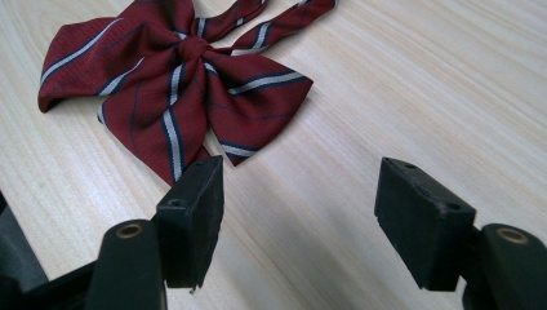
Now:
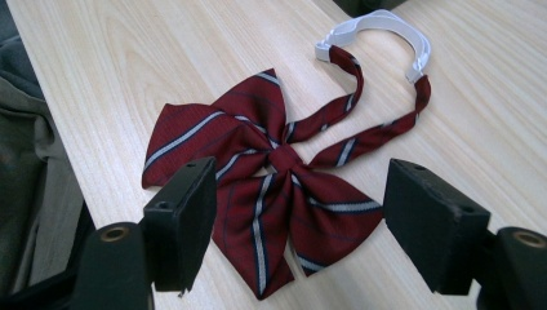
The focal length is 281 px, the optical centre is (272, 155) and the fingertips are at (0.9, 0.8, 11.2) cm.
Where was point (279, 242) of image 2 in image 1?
[196, 130]
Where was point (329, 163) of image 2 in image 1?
[246, 47]
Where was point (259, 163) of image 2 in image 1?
[168, 59]
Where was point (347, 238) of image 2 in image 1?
[275, 115]
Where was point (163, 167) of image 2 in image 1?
[58, 79]
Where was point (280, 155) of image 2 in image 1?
[190, 44]
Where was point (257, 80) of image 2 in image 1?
out of view
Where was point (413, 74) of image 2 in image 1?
out of view
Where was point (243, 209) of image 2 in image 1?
[151, 105]
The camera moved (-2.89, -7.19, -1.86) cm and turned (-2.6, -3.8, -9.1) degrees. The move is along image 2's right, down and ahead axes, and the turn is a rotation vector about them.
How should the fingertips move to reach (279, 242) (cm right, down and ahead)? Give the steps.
Match in image 1: (196, 130)
Lens distortion: small
Without the rotation = (196, 130) rotated by (2.6, 3.8, 9.1) degrees = (221, 107)
Parallax in y = 107 - 242 = -135 px
Pixels from centre = 107 - 155 = -48 px
Depth = (focal length * move down - pixels from centre * move ahead) / parallax = (281 * (-7.19) - (-48) * (-1.86)) / (-135) = (-2020.39 - 89.28) / (-135) = -2109.67 / (-135) = 15.6 cm
Right of the camera = (x - centre x) * depth / focal length = (279 - 272) * 15.6 / 281 = 0.4 cm
Down from the camera = (y - centre y) * depth / focal length = (242 - 155) * 15.6 / 281 = 4.8 cm
Offset = (right, down, depth) - fingertips = (0.4, 4.8, 15.6) - (0.9, 0.8, 11.2) = (-0.5, 4.0, 4.4) cm
Between the fingers? no
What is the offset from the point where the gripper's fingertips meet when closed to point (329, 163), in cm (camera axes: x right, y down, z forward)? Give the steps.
Match in image 1: (246, 47)
Lens distortion: small
Without the rotation = (246, 47) rotated by (2.6, 3.8, 9.1) degrees = (283, 31)
Parallax in y = 31 - 163 = -132 px
Pixels from centre = 31 - 155 = -124 px
Depth = (focal length * move down - pixels from centre * move ahead) / parallax = (281 * (-7.19) - (-124) * (-1.86)) / (-132) = (-2020.39 - 230.64) / (-132) = -2251.03 / (-132) = 17.1 cm
Right of the camera = (x - centre x) * depth / focal length = (329 - 272) * 17.1 / 281 = 3.5 cm
Down from the camera = (y - centre y) * depth / focal length = (163 - 155) * 17.1 / 281 = 0.5 cm
Offset = (right, down, depth) - fingertips = (3.5, 0.5, 17.1) - (0.9, 0.8, 11.2) = (2.6, -0.3, 5.9) cm
Between the fingers? no
